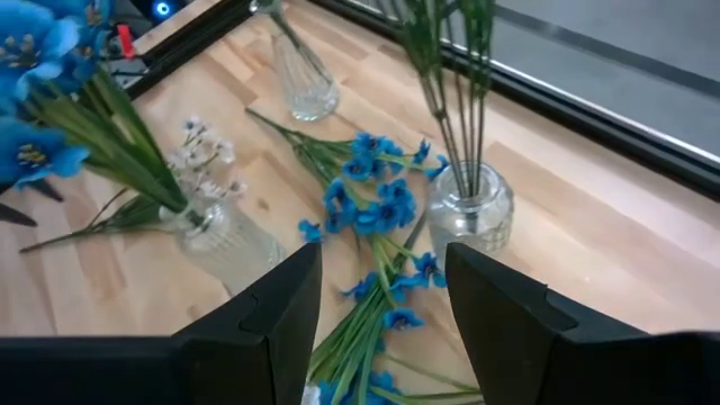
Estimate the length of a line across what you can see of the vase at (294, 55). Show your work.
Actual size ≈ 4.8 cm
Edge pixels: (273, 65), (310, 48)
Size in the image = sqrt((310 - 273)^2 + (65 - 48)^2) = 41 px
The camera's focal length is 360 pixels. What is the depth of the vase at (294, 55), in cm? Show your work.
Distance = focal length * actual size / size in the image = 360 * 4.8 / 41 = 42.1 cm
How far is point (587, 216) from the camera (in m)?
0.313
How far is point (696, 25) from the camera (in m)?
1.478
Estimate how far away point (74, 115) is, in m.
0.166
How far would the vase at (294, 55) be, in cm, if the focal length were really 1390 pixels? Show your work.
Distance = focal length * actual size / size in the image = 1390 * 4.8 / 41 = 162.7 cm
